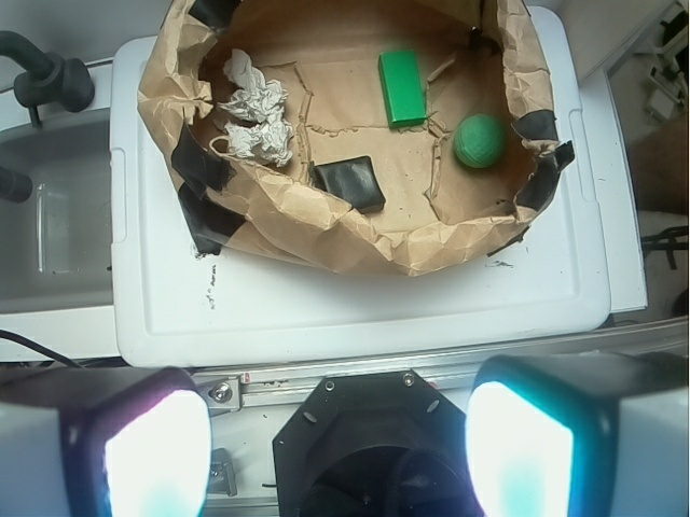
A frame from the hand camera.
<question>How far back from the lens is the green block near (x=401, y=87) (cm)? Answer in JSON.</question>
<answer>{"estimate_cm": 28.6}</answer>
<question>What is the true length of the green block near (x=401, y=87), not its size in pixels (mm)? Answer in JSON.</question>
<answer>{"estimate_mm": 65}</answer>
